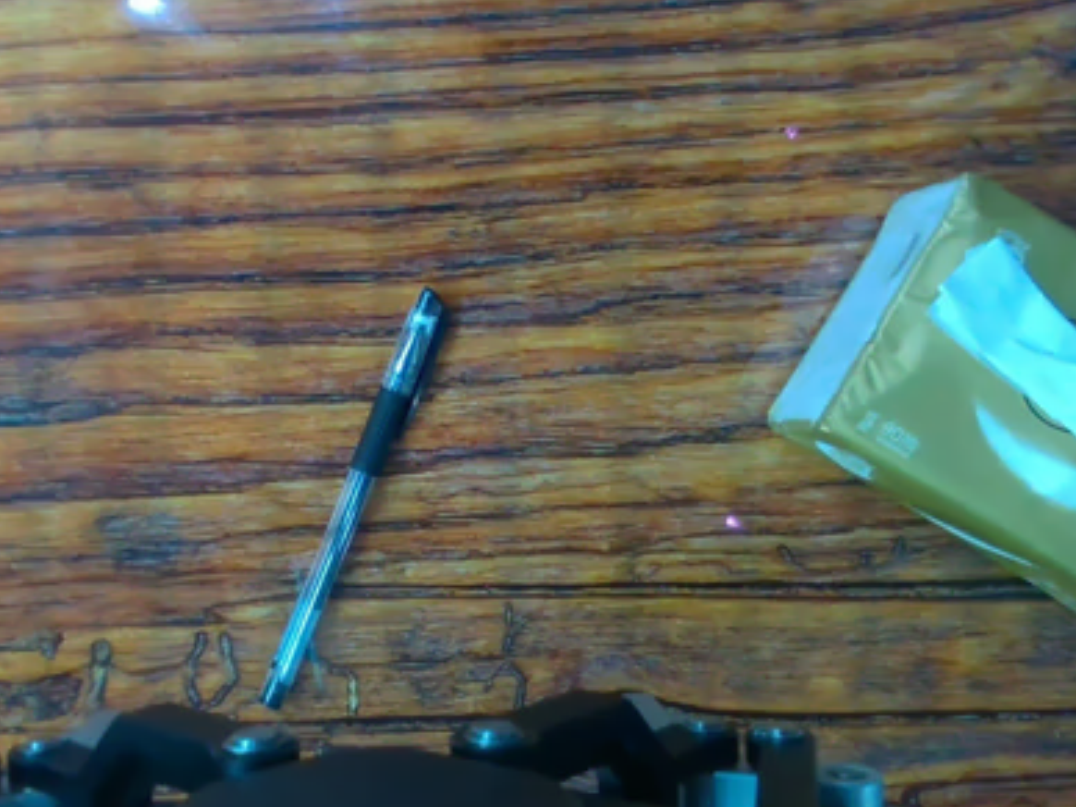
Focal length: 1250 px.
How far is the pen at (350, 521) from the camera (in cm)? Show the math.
True span ≈ 14.7 cm
Opposite edges: (279, 704), (438, 296)
Span in pixels = √((438 − 279)² + (704 − 296)²) = 438 px
Depth = focal length × true span / span in pixels = 1250 × 14.7 / 438 = 42.0 cm
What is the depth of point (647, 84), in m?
0.424
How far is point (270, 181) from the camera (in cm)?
42.3
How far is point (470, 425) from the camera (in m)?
0.424
